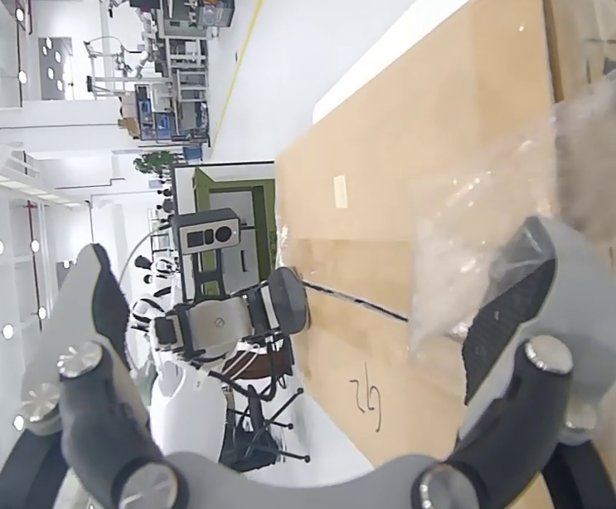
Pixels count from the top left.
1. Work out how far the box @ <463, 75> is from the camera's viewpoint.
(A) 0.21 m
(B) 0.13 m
B
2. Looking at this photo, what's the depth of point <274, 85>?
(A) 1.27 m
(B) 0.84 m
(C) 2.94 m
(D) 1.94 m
C
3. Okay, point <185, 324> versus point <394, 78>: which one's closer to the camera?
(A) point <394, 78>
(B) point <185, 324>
A
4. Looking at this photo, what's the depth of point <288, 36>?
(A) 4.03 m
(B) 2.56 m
B
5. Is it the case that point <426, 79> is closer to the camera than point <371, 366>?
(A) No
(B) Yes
B
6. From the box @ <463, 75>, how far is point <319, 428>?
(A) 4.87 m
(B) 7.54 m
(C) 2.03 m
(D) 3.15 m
D
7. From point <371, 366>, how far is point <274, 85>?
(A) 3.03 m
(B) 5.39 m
A
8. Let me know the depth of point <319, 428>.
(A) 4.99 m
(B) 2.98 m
B
